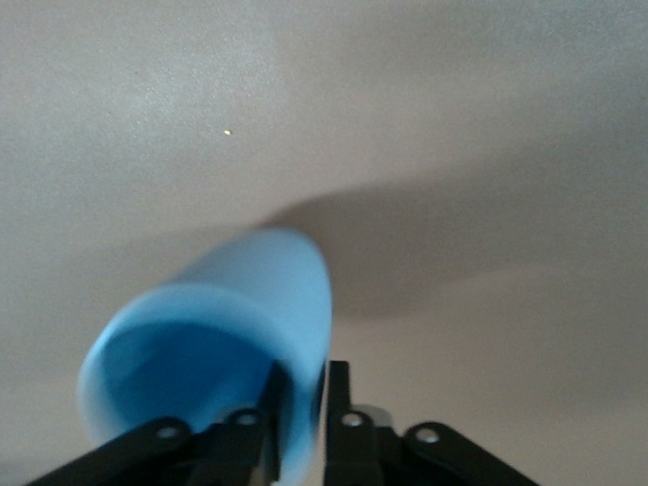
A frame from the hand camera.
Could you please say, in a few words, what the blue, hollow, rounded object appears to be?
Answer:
A blue cup
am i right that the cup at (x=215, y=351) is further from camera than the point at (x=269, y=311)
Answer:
yes
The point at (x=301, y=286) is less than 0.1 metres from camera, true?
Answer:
no
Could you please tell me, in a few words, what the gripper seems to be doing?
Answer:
Gripping an object by its rim
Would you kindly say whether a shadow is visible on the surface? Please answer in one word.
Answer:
Yes
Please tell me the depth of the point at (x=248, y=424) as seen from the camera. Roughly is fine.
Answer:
0.12 metres
